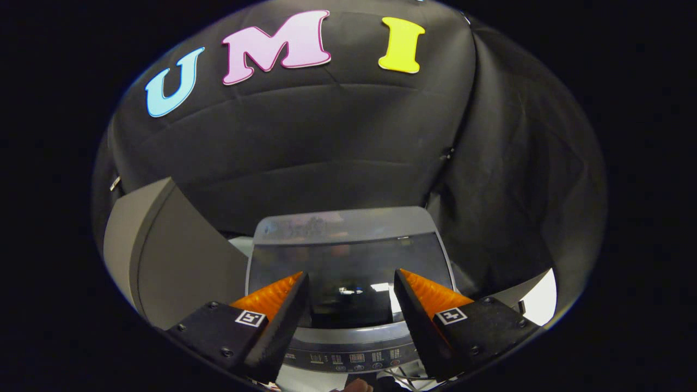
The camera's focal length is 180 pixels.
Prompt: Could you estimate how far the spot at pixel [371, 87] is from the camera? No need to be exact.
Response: 46 cm.

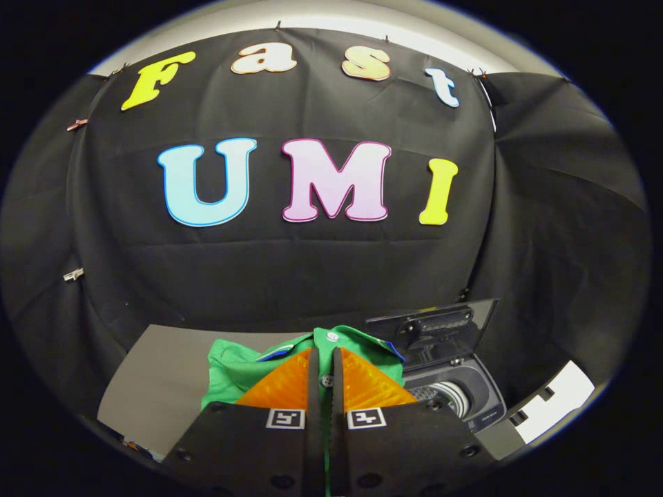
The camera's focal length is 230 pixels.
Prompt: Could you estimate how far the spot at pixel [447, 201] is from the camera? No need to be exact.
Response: 82 cm.

